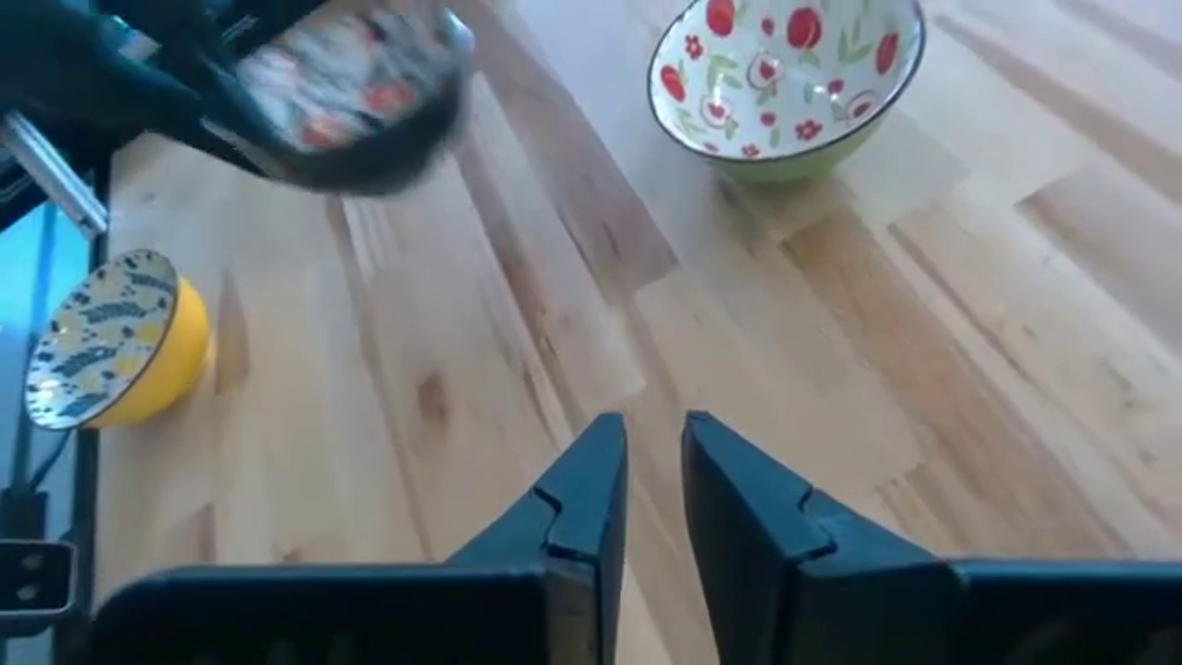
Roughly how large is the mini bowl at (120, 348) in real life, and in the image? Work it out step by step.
True span ≈ 11.9 cm
Edge pixels: (44, 427), (188, 283)
Span in pixels = √((188 - 44)² + (427 - 283)²) = 204 px
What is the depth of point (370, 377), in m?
0.351
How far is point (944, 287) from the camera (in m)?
0.258
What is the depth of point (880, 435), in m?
0.244
